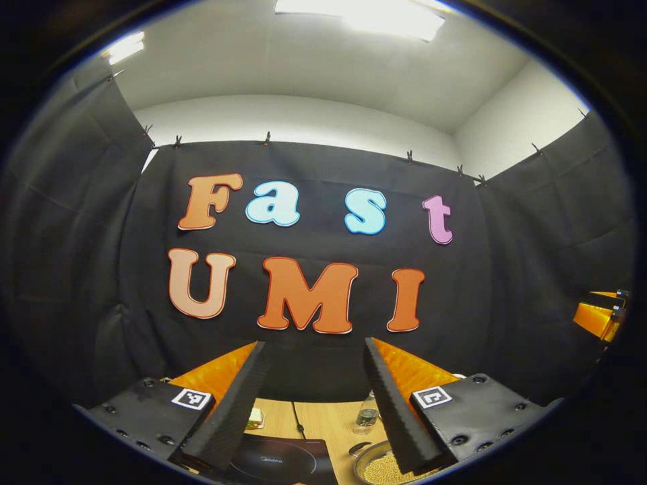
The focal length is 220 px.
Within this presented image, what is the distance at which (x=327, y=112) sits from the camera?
7.788 ft

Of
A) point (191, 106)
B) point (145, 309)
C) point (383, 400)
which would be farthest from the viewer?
point (191, 106)

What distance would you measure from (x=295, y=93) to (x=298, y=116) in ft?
1.889

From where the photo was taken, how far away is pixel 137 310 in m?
0.617

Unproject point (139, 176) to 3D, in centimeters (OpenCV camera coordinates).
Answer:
(-104.5, -44.4, 84.6)

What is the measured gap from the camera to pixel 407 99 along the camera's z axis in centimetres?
207.6

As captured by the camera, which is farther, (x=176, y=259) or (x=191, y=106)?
(x=191, y=106)

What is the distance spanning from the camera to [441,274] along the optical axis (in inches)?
32.80

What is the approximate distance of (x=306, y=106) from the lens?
2.359 meters

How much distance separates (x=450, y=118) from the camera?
7.092 ft

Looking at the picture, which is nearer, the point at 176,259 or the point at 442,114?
the point at 176,259

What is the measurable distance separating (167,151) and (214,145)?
0.322 metres

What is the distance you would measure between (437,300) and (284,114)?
9.065 feet

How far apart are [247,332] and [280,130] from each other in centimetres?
242.2

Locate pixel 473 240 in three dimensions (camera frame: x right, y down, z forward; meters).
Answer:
(0.771, -0.012, 0.914)

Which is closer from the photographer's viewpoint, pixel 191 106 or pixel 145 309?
pixel 145 309

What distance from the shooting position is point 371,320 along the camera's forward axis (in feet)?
2.446

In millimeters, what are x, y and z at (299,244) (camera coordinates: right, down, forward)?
(-93, 7, 839)

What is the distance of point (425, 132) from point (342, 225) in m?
2.682

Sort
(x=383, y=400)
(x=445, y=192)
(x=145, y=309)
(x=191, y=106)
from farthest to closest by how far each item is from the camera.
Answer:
(x=191, y=106) → (x=445, y=192) → (x=145, y=309) → (x=383, y=400)

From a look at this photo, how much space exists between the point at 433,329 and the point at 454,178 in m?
0.952

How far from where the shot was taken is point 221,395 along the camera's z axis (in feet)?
0.245

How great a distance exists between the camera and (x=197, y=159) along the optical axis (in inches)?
39.73
